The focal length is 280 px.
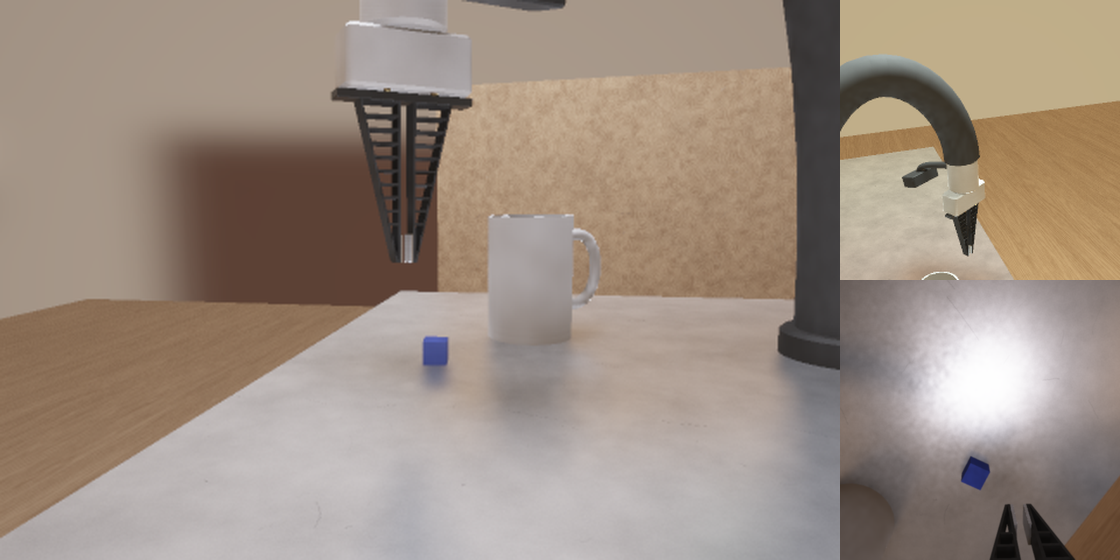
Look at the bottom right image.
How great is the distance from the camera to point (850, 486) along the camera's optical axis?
234 millimetres

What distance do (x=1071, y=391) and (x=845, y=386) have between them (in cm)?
18.3

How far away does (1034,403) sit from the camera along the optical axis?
23.1cm

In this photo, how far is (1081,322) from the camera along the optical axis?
0.219 metres

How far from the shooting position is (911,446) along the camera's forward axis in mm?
235

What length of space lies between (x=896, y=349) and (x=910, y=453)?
85 mm

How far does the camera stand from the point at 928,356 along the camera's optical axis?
0.220m

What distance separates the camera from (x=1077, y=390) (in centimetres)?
23.0

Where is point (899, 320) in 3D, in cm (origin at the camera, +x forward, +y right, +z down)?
(21.4, -6.2, -7.6)

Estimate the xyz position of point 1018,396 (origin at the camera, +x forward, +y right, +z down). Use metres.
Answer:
(0.229, 0.032, -0.019)

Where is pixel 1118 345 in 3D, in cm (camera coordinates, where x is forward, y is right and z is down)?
(22.3, 11.2, -6.0)

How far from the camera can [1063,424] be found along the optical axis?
23.5 centimetres

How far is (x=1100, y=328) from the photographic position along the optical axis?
0.723 feet

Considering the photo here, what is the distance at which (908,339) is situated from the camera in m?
0.217
